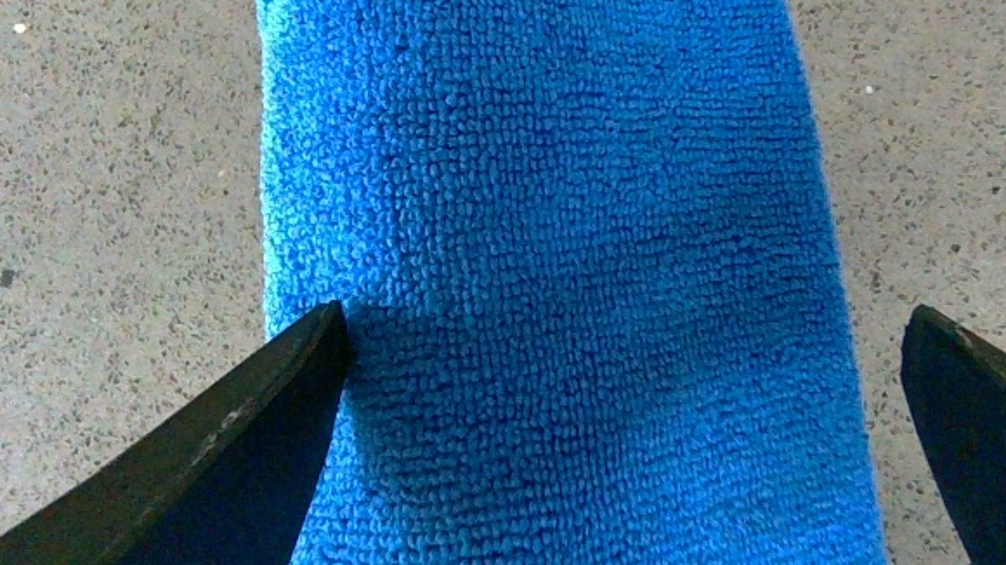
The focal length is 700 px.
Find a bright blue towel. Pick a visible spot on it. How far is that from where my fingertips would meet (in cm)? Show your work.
Where the fingertips would meet: pixel (615, 333), depth ≈ 10.2 cm
Bright blue towel: pixel (542, 141), depth ≈ 10.6 cm
Forward = object depth - fingertip depth = 10.6 - 10.2 = 0.4 cm
Right of the fingertips ≈ -1.1 cm
Down from the fingertips ≈ -2.8 cm
Total distance = sqrt(forward^2 + right^2 + down^2) = sqrt(0.4^2 + (-1.1)^2 + (-2.8)^2) = 3.0 cm
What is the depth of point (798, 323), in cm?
12.0
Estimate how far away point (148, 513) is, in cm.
6.1
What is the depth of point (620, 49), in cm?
11.7
